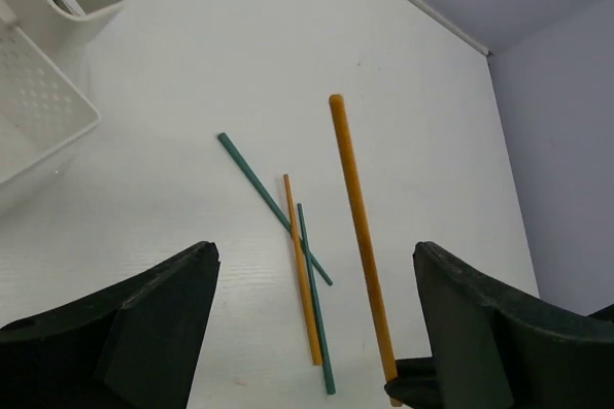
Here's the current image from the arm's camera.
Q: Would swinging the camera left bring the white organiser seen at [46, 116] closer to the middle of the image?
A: Yes
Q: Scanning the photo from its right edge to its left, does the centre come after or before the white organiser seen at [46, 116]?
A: Before
